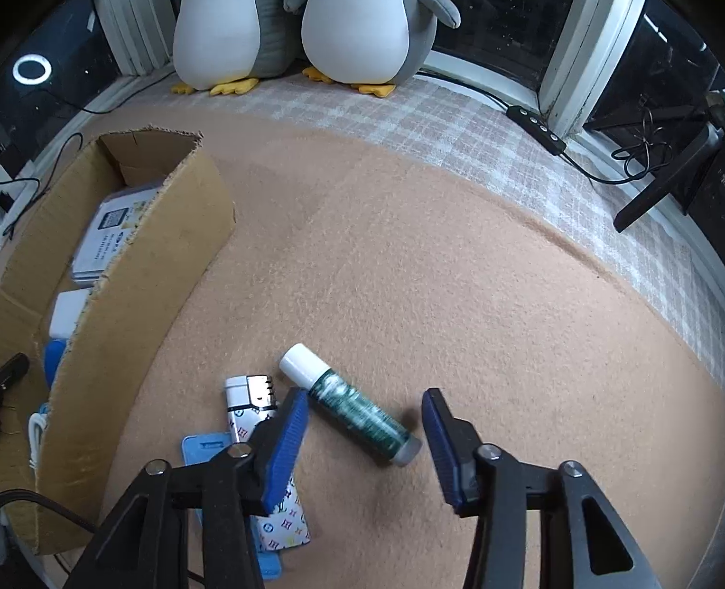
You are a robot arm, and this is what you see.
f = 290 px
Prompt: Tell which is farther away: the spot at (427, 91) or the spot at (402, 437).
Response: The spot at (427, 91)

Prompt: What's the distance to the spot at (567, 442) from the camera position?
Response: 0.116 m

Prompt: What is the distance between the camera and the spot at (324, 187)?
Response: 0.179 m

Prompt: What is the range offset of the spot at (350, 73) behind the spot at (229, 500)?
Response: 0.168 m

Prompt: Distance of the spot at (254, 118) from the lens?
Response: 0.218 m

